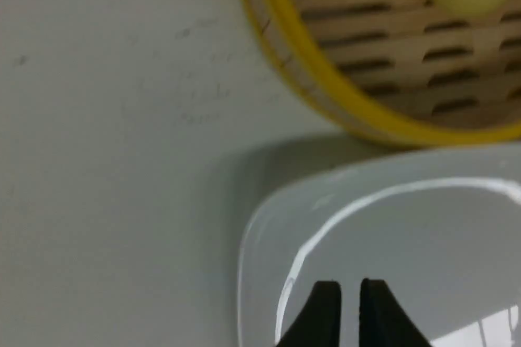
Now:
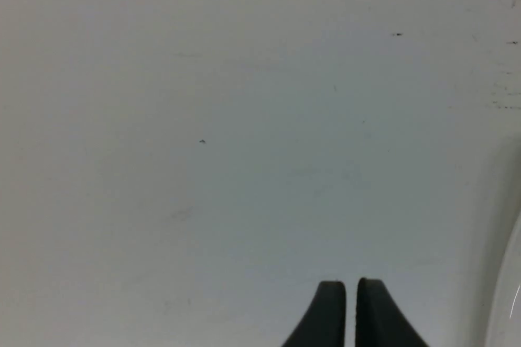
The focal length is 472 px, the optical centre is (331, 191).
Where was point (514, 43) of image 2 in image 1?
[186, 33]
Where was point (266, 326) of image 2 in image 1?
out of view
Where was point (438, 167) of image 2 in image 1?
[137, 213]
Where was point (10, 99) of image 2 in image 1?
out of view
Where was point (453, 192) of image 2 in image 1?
[168, 238]
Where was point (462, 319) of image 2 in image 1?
out of view
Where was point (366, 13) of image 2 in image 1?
out of view
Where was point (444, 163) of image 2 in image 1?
[144, 205]
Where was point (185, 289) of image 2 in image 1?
out of view
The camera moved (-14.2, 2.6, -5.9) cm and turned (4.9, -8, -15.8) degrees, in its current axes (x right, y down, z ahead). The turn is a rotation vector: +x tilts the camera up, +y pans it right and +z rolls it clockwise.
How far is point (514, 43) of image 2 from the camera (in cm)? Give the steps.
Match in image 1: (186, 33)
Lens distortion: small
Corrected for the turn = (186, 33) rotated by (-4.9, 8, 15.8) degrees = (298, 57)
Shift in x = 298 − 514 = -216 px
Pixels from centre = 298 − 331 = -33 px
Depth = (focal length × move right − pixels from centre × move ahead) ÷ shift = (472 × (-14.2) − (-33) × (-5.9)) ÷ (-216) = (-6702.4 − 194.7) ÷ (-216) = -6897.1 ÷ (-216) = 31.9 cm
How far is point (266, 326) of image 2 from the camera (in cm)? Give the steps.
Match in image 1: out of view, so can't triangulate
Estimated depth ≈ 31.9 cm
